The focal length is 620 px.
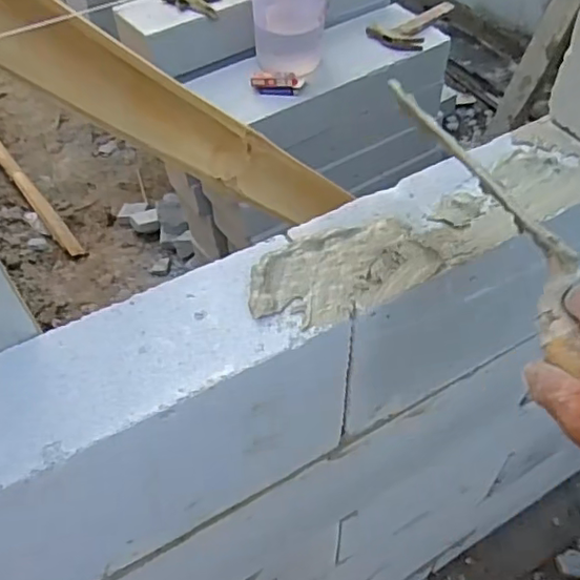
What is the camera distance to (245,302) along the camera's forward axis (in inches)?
17.44

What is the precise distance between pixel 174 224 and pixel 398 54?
3.521 feet

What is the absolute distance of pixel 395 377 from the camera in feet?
1.81

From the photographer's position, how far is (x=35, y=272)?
7.245ft

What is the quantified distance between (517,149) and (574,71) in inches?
2.95

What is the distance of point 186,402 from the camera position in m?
0.40

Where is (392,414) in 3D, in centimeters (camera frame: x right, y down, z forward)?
(10.0, 12.2, 60.1)

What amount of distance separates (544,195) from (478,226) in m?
0.07

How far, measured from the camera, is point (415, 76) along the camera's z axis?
4.686 feet

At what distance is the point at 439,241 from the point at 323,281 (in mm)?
101

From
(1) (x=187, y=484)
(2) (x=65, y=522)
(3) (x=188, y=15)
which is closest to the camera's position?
(2) (x=65, y=522)

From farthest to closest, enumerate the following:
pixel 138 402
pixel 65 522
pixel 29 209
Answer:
pixel 29 209
pixel 65 522
pixel 138 402

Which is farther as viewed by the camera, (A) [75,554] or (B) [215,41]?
(B) [215,41]

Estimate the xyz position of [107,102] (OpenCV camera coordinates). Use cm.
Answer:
(-14.9, -15.2, 51.5)

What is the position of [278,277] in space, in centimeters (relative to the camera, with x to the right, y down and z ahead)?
(-0.8, -0.8, 44.9)

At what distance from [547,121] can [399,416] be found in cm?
30.8

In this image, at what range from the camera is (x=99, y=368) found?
0.41m

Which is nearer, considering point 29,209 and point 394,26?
point 394,26

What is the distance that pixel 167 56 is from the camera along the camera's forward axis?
134.4 centimetres

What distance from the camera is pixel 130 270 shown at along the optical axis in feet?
7.15

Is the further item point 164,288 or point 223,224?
point 223,224

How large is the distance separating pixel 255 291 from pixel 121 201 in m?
2.14

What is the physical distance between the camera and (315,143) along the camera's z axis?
1.38 meters
